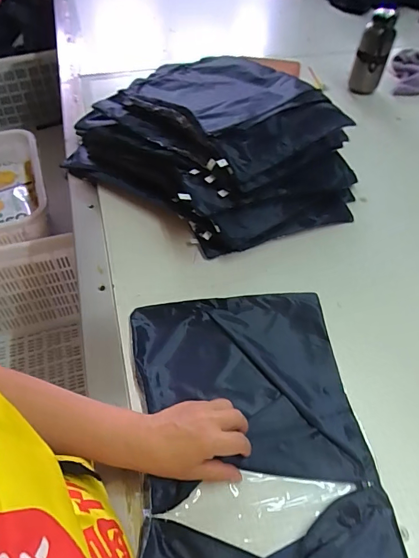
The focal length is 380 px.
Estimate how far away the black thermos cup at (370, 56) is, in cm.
93.9
